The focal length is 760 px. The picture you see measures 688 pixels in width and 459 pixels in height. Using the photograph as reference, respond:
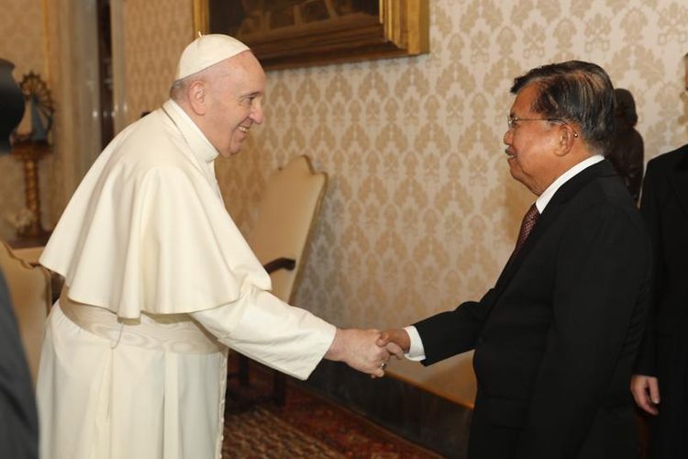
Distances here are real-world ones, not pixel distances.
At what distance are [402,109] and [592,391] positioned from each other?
9.15 ft

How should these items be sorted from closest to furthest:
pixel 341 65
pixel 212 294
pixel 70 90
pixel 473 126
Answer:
1. pixel 212 294
2. pixel 473 126
3. pixel 341 65
4. pixel 70 90

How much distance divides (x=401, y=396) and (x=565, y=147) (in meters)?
2.66

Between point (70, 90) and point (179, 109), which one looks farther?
point (70, 90)

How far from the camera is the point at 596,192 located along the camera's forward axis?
6.63 feet

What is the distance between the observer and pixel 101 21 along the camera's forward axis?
8773 mm

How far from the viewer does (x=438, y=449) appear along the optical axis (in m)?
4.23

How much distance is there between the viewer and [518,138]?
2254mm

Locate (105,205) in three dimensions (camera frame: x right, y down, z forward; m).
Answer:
(-0.75, -0.08, 2.38)

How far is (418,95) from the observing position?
14.4 feet

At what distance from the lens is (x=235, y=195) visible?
20.3 ft

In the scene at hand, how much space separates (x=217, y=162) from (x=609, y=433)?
187 inches

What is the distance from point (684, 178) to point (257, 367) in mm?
3707

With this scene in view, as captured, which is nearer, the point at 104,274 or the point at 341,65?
the point at 104,274

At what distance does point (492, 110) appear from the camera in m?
3.94

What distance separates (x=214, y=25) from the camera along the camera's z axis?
6004mm

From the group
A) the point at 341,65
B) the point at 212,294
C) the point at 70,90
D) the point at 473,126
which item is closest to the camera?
the point at 212,294

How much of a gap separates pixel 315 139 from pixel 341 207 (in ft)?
1.74

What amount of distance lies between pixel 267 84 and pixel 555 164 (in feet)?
12.3

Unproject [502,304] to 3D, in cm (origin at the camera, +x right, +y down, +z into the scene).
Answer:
(45, 21, 217)

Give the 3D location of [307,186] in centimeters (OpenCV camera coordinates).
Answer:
(-24, -28, 498)

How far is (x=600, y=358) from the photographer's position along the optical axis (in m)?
1.95

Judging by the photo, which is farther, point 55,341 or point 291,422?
point 291,422
